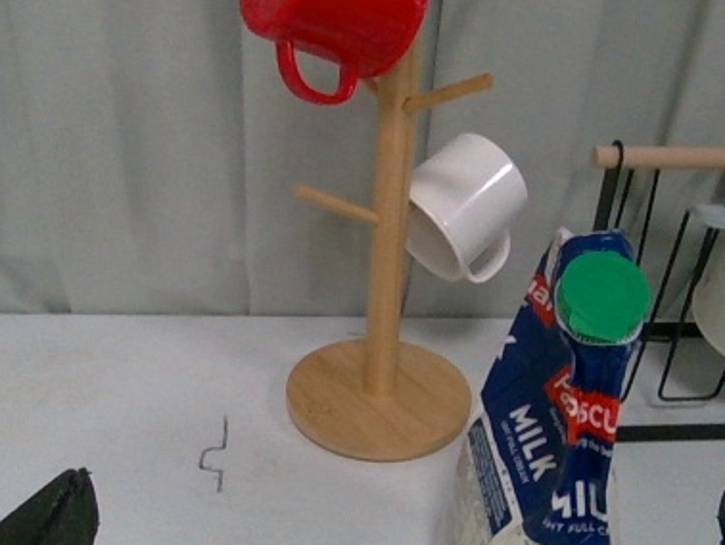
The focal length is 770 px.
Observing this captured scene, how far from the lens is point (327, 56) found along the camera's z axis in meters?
0.381

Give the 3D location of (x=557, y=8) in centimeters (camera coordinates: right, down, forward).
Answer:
(11.7, -15.9, 47.9)

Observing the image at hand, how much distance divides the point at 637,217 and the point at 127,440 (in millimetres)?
384

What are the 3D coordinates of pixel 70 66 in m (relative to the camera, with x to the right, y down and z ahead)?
(-0.184, -0.130, 0.480)

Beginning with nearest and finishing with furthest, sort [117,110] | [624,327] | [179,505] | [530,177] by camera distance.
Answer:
[624,327], [179,505], [117,110], [530,177]

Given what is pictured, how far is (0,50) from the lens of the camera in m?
0.485

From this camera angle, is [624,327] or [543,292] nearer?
[624,327]

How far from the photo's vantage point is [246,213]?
549mm

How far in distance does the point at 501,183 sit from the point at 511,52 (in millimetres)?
87

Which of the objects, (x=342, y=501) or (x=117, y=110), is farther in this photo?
(x=117, y=110)

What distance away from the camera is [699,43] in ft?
1.630

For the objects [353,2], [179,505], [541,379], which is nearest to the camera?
[541,379]

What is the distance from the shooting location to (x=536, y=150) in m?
0.537

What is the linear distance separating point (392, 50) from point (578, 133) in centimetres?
21.0

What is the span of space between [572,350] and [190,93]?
335 millimetres

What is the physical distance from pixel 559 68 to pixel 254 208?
0.223 m

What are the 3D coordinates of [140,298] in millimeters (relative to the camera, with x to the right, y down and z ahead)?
(-176, 21, 599)

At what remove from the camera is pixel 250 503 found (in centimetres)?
43.9

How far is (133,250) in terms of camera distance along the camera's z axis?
0.566 m

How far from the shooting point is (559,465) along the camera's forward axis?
0.269 m

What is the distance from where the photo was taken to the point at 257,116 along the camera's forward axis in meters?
0.506

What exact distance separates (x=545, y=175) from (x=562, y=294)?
0.986 feet

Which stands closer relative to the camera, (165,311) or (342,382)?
(342,382)
